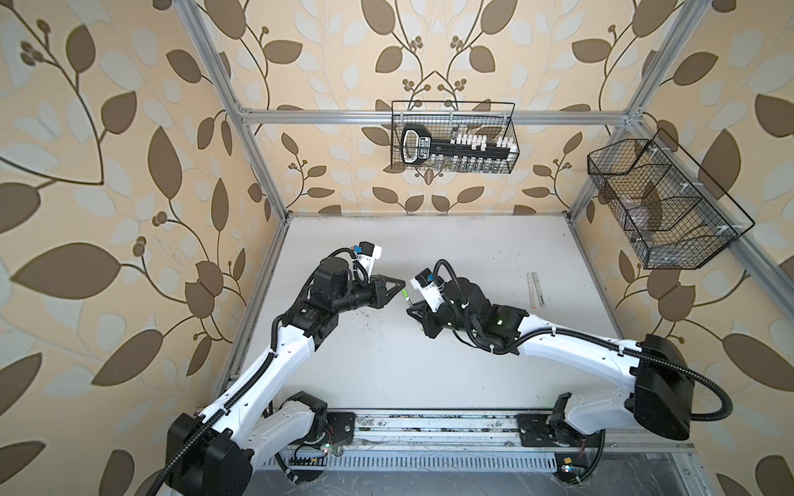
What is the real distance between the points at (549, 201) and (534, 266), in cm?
31.3
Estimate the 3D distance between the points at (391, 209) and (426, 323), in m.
0.70
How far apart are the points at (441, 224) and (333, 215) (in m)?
0.45
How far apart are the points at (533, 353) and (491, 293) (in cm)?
46.6
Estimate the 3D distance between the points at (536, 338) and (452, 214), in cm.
80.7
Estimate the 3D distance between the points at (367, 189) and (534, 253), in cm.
67.5
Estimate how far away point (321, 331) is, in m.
0.56
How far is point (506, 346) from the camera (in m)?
0.57
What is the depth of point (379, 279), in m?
0.66
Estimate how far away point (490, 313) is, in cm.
61.5
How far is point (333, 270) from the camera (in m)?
0.58
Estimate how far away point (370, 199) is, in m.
1.23
